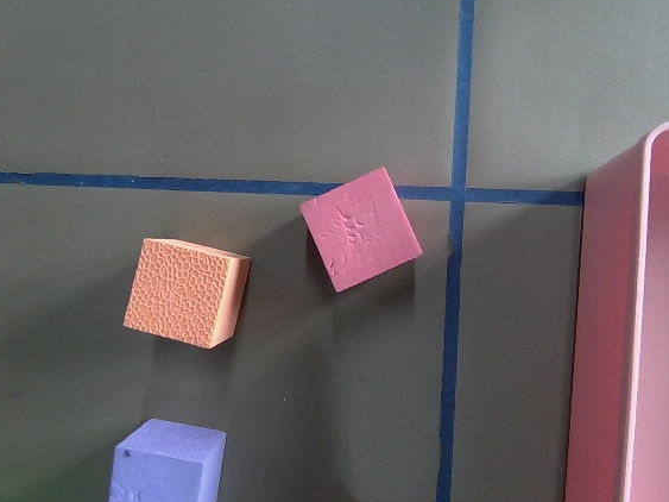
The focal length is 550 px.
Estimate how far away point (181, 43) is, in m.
0.423
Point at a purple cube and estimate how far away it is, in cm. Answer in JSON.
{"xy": [165, 471], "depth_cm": 35.8}
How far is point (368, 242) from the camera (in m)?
0.348
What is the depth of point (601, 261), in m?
0.347
